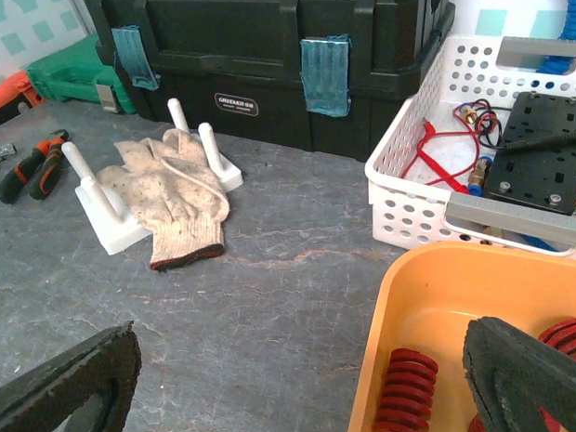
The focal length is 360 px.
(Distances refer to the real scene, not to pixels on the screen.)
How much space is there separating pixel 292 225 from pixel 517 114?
0.275m

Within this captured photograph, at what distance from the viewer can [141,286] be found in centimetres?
32.0

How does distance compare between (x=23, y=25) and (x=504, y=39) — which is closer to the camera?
(x=504, y=39)

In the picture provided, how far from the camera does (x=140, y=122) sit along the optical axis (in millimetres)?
531

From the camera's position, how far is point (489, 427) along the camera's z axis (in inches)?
3.38

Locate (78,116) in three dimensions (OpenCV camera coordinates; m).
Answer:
(-0.334, -0.159, 0.571)

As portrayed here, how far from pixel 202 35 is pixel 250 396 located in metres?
0.344

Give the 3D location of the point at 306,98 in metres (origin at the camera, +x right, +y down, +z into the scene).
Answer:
(0.018, -0.117, 0.362)

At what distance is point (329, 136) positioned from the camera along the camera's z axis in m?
0.401

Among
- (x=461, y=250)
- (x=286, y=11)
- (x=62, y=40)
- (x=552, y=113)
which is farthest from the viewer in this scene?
(x=62, y=40)

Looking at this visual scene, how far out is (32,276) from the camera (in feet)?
1.125

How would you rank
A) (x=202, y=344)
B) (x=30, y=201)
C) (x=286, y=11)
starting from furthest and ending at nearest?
(x=30, y=201), (x=286, y=11), (x=202, y=344)

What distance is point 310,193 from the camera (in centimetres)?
38.0

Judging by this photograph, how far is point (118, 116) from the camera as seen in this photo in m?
0.551

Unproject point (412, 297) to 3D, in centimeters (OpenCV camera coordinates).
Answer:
(8.7, 5.7, 25.2)

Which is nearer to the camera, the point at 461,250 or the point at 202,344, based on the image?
the point at 461,250

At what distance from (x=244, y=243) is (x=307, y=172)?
11.6 centimetres

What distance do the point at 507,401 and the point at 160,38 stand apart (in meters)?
0.450

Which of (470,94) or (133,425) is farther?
(470,94)

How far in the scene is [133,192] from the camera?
37.7 centimetres

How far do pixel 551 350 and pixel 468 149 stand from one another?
1.215 feet

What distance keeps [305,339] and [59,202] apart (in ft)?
1.098

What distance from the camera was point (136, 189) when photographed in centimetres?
37.9
